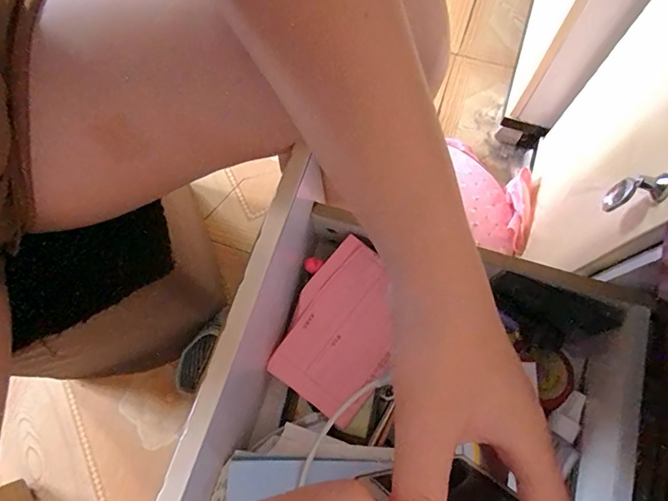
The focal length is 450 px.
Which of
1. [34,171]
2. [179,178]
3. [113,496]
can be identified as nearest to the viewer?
[34,171]

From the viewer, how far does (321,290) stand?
0.428 meters

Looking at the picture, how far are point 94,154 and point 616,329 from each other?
1.492ft

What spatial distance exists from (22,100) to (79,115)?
0.039 m

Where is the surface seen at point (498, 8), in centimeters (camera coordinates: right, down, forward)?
(31.8, -46.8, 86.1)

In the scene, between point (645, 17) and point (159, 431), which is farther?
point (159, 431)

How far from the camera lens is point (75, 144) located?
34.6cm

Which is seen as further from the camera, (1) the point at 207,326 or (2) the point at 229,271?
(2) the point at 229,271

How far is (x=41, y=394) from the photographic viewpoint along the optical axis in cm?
66.0

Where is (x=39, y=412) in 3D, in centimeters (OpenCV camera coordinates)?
(-43.2, 23.7, 65.4)

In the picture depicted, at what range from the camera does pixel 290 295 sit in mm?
433

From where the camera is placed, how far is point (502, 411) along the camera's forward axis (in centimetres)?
17.7

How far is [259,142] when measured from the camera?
1.191ft

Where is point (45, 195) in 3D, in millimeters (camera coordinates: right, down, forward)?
(-247, -47, 382)

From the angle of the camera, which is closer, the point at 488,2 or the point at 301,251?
the point at 301,251

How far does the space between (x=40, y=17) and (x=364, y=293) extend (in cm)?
33.8

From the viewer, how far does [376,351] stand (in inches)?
16.72

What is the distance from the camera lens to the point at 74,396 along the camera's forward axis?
0.661 metres

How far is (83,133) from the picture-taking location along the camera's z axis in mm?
341

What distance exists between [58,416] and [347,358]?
19.52 inches

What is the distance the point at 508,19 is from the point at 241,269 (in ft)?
2.255

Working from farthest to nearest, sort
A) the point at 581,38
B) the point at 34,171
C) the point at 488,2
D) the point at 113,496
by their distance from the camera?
the point at 488,2 > the point at 581,38 > the point at 113,496 > the point at 34,171

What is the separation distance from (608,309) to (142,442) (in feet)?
2.021
